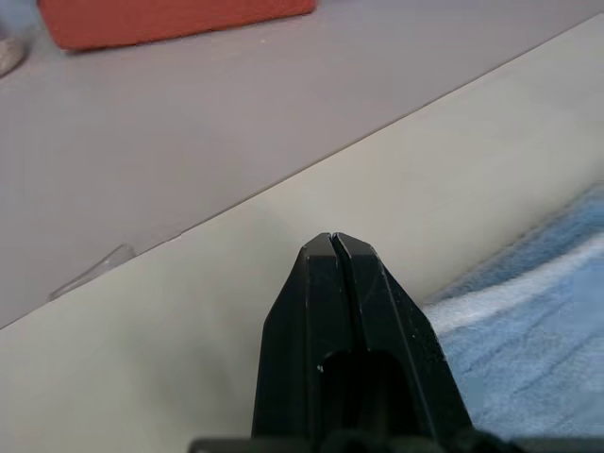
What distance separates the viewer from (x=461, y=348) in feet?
0.41

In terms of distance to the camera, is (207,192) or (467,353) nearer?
(467,353)

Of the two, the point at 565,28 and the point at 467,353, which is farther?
the point at 565,28

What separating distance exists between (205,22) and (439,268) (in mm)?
295

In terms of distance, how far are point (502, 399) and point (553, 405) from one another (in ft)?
0.05

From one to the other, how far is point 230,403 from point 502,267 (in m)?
0.11

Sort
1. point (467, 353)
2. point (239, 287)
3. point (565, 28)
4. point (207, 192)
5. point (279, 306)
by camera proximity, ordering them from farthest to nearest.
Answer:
point (565, 28), point (207, 192), point (239, 287), point (467, 353), point (279, 306)

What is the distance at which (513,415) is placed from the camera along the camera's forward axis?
0.371 ft

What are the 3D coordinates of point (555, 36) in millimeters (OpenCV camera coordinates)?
(186, -140, 268)

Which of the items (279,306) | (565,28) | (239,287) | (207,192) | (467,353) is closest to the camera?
(279,306)

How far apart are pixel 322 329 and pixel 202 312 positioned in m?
0.10

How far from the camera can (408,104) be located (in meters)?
0.23

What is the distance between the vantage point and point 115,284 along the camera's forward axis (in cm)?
16.6

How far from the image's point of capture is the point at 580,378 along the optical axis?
0.384 ft

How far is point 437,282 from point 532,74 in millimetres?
177

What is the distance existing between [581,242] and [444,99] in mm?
120

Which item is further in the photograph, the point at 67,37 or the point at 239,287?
the point at 67,37

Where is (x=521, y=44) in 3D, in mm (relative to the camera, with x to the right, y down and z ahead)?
(159, -132, 264)

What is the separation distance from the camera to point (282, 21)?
1.139 feet

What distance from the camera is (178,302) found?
0.508 ft

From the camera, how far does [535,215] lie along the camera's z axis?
0.16 metres

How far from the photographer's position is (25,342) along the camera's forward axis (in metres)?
0.15

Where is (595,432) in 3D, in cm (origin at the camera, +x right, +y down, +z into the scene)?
(8.7, 6.1, 10.8)
